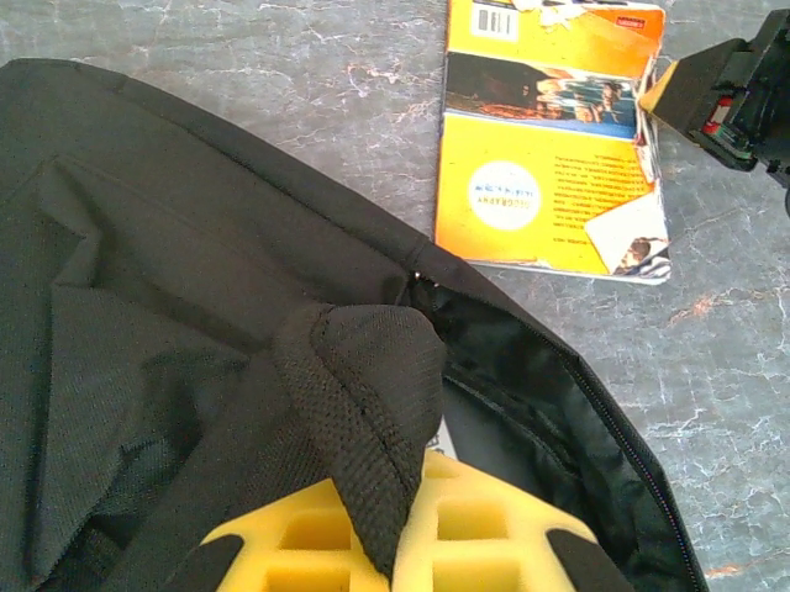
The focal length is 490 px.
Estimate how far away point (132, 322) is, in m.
0.26
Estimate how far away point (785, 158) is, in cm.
26.3
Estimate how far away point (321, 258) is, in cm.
27.7
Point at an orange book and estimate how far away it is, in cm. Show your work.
Pixel: (549, 181)
Endpoints: (442, 135), (654, 143)
Span in the image = √((654 − 442)² + (143 − 135)²) = 212 px
True span ≈ 16.1 cm
Distance = focal length × true span / span in the image = 490 × 16.1 / 212 = 37.2 cm
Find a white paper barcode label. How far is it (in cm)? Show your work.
Pixel: (491, 21)
Endpoints: (472, 19), (517, 25)
Span in the image = √((517 − 472)² + (25 − 19)²) = 45 px
True span ≈ 3.4 cm
Distance = focal length × true span / span in the image = 490 × 3.4 / 45 = 37.0 cm
